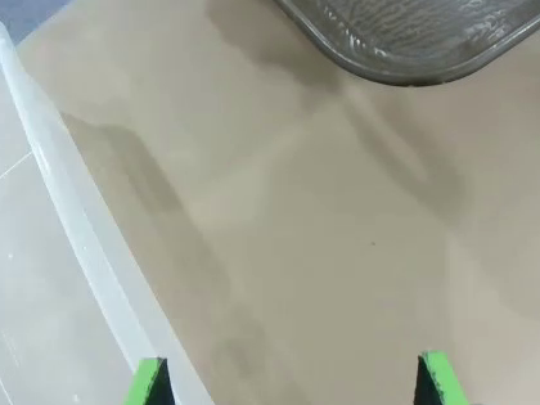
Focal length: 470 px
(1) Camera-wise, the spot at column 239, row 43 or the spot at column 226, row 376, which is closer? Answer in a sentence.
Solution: Of the two, the spot at column 239, row 43 and the spot at column 226, row 376, the one nearest the camera is the spot at column 226, row 376.
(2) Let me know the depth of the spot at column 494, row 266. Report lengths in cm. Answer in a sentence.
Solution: Seen from the camera, the spot at column 494, row 266 lies at a depth of 24.1 cm.
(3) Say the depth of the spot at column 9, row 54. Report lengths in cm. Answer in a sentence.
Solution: The z-distance from the camera to the spot at column 9, row 54 is 21.0 cm.
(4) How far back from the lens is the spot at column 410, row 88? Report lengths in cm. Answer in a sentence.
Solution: The scene depth at the spot at column 410, row 88 is 27.2 cm.
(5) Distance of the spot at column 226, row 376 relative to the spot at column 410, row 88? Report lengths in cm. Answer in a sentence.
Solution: As the crow flies, the spot at column 410, row 88 to the spot at column 226, row 376 is 20.4 cm.
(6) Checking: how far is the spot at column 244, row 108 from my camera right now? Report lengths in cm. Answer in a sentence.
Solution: From the viewpoint of this photo, the spot at column 244, row 108 is 28.6 cm away.
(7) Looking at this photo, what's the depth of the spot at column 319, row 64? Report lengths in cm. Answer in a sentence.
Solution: The range from the camera to the spot at column 319, row 64 is 28.5 cm.
